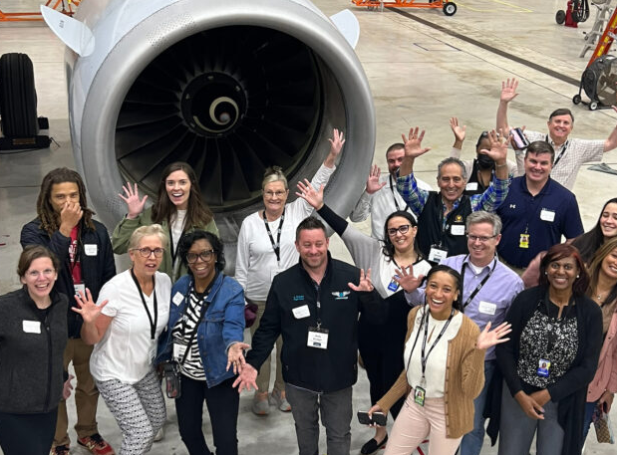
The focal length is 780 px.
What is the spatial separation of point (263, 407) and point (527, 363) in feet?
6.09

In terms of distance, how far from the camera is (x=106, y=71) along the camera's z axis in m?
4.14

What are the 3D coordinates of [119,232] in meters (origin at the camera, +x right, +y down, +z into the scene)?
(-1.07, 0.03, 4.42)

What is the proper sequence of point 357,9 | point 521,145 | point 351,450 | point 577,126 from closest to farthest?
point 351,450, point 521,145, point 577,126, point 357,9

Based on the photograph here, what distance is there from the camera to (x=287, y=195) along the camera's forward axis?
16.1 ft

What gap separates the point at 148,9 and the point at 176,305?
65.2 inches

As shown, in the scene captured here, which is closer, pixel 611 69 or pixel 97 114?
pixel 97 114

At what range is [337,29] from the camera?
4561 millimetres

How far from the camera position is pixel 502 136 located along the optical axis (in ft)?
17.4

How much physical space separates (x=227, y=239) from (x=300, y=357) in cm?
125

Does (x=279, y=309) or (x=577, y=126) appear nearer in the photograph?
(x=279, y=309)

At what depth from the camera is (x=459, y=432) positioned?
146 inches

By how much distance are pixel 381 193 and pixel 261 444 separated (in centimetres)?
174

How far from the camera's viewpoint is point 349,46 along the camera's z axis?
4.52 meters

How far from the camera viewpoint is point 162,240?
3852 millimetres

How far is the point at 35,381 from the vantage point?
357 centimetres

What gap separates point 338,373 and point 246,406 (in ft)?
4.00

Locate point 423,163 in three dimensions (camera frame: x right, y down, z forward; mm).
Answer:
(1433, -798, 9697)

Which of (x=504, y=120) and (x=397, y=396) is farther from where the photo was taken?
(x=504, y=120)

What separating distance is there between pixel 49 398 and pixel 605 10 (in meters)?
16.1

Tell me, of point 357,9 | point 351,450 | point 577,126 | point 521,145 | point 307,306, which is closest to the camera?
point 307,306

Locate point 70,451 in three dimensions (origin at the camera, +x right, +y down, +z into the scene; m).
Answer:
(-1.37, 1.29, 4.53)

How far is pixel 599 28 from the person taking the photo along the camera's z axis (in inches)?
675
